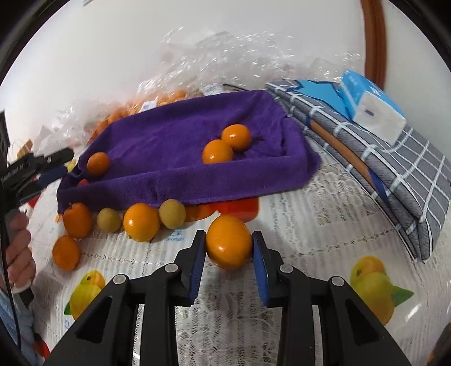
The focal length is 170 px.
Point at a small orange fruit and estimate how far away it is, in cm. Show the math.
Location: (228, 242)
Endpoints: (205, 241), (252, 241)
Apparent size = 252 - 205 = 47 px
Real size ≈ 3.0 cm
Depth = focal length × real size / apparent size = 170 × 3.0 / 47 = 10.9 cm
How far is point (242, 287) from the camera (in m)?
0.11
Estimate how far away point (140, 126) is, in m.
0.30
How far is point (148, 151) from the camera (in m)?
0.24
